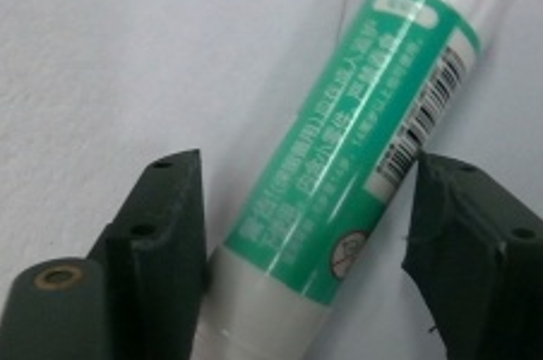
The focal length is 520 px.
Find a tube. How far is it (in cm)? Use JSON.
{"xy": [351, 183], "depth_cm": 10.1}
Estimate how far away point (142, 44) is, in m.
0.117
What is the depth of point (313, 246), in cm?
10.2
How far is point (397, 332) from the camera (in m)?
0.120
